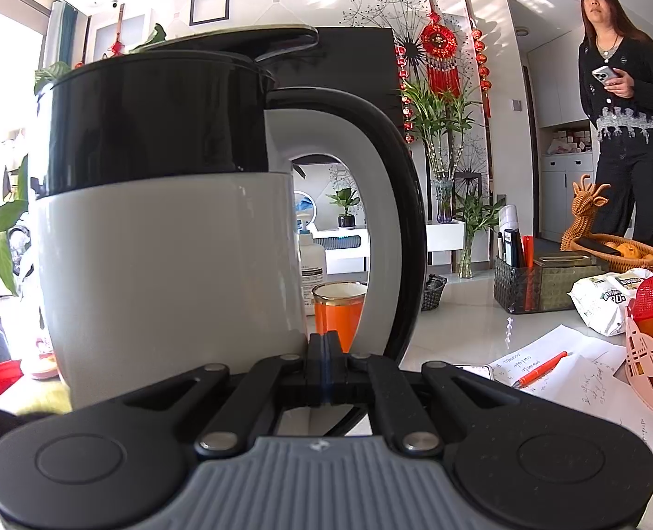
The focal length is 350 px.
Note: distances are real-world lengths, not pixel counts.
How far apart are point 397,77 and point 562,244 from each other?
5.902 feet

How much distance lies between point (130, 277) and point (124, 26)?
3118 mm

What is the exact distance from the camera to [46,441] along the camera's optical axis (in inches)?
1.71

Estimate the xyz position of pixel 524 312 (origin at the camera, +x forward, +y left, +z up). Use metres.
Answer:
(0.566, -0.365, -0.089)

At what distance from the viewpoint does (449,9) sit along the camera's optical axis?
2.049 metres

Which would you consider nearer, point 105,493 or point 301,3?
point 105,493

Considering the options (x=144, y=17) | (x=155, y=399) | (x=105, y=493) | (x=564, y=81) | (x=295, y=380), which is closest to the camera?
(x=105, y=493)

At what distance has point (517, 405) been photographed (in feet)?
0.207

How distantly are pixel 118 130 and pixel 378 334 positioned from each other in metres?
0.102

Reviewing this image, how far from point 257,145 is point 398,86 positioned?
2324mm

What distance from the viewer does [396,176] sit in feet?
0.341

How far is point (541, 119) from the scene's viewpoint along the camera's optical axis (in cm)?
305.7

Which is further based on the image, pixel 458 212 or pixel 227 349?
pixel 458 212

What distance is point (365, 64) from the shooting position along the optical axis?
2.046 meters

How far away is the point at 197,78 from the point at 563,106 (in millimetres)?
3983

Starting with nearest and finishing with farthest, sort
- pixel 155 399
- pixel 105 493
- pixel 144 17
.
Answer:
pixel 105 493, pixel 155 399, pixel 144 17

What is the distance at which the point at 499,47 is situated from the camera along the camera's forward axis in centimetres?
212.5

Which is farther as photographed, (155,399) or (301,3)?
(301,3)

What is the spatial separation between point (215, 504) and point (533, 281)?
644 mm

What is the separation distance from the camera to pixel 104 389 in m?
0.090

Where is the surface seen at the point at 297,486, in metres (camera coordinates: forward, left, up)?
(0.045, 0.004, -0.034)

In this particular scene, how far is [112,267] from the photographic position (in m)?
0.085

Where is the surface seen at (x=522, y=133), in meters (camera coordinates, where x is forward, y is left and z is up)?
(2.270, -1.530, 1.020)
